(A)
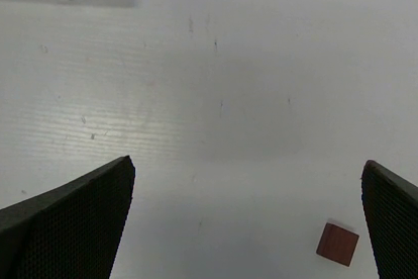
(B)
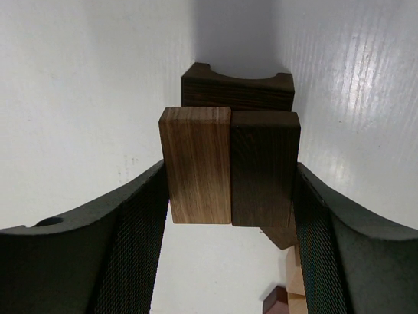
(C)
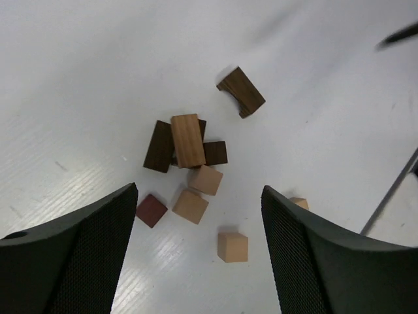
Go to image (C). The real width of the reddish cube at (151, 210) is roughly 29 millimeters.
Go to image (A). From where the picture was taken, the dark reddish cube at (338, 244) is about 353 millimeters away.
